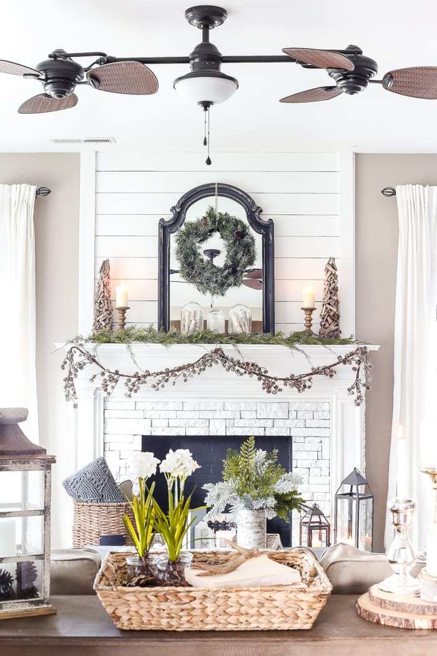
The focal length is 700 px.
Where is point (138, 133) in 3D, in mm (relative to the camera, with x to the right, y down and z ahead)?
(-546, -1324, 4742)

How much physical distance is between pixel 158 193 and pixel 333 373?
1.79 m

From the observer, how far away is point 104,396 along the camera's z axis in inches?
192

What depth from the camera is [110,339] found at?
471cm

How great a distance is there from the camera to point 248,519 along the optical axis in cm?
259

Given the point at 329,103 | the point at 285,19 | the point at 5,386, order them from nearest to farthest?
1. the point at 285,19
2. the point at 329,103
3. the point at 5,386

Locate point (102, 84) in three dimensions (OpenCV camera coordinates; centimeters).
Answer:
(-45, -95, 272)

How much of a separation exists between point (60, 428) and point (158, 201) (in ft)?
5.83

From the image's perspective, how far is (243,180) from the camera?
5.02 metres

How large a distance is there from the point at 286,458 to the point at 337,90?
2.85 metres

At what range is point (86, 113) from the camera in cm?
432

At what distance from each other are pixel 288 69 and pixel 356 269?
1.79 metres

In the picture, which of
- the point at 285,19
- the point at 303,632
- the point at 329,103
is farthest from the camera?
the point at 329,103

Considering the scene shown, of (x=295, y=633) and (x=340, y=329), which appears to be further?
(x=340, y=329)

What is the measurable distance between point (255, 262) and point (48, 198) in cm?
158

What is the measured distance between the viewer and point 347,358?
466cm

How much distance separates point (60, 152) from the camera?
5098 mm

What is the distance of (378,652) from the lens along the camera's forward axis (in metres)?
1.45

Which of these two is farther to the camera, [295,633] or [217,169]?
[217,169]

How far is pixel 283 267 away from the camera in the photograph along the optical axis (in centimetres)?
500

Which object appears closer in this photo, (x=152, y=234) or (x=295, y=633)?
(x=295, y=633)

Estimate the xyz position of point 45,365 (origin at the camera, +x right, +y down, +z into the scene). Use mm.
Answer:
(-1244, 272, 5020)

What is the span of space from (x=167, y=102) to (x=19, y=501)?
9.82ft
